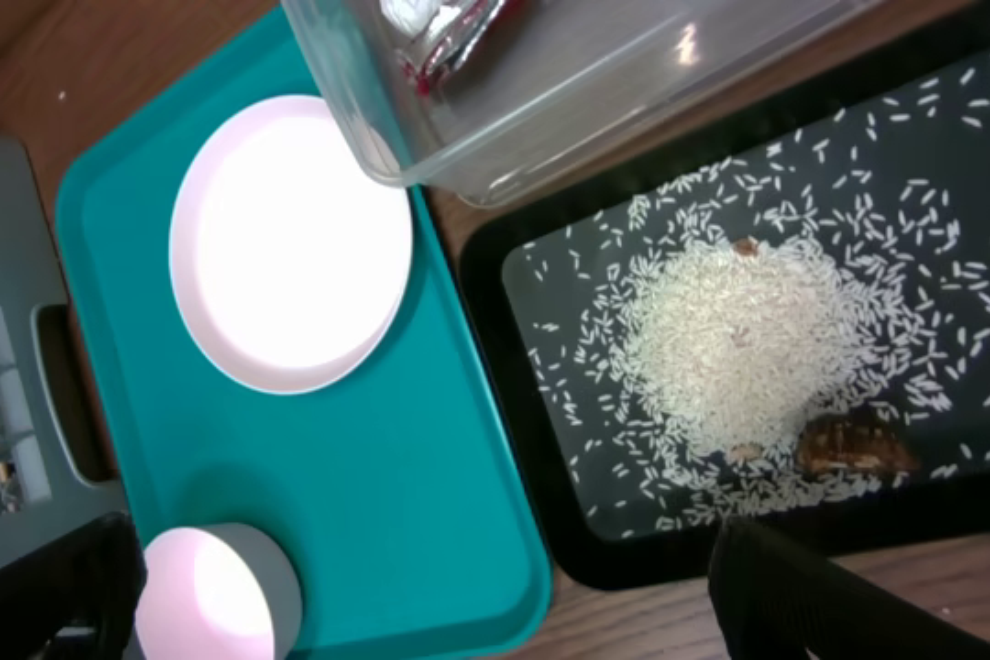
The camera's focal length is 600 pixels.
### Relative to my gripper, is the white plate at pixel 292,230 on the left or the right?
Left

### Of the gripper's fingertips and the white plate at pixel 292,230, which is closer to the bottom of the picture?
The gripper's fingertips

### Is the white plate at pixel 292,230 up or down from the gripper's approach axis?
Down

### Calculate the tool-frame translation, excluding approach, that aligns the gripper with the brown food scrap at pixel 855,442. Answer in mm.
Right: 185 millimetres, down: 79 millimetres

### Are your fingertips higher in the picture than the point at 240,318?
No

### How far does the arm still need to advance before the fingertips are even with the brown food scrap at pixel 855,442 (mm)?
About 139 millimetres

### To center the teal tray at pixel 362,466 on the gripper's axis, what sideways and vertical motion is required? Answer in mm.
Left: 40 millimetres, down: 165 millimetres

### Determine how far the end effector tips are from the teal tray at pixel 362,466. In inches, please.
About 11.4 inches

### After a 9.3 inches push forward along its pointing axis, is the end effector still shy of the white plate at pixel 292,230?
Yes

